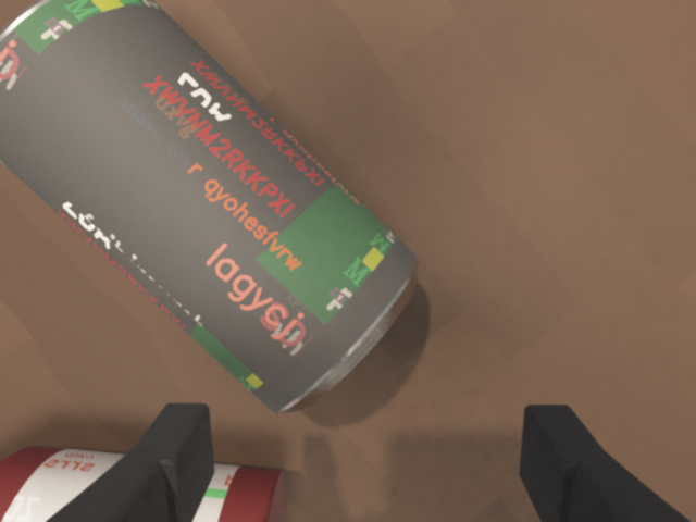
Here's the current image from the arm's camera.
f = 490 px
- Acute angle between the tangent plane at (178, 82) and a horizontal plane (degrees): 42 degrees
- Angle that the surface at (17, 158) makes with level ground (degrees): 42 degrees
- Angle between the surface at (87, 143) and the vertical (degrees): 85 degrees
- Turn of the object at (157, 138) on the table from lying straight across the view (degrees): 44 degrees
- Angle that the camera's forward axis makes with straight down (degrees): 5 degrees
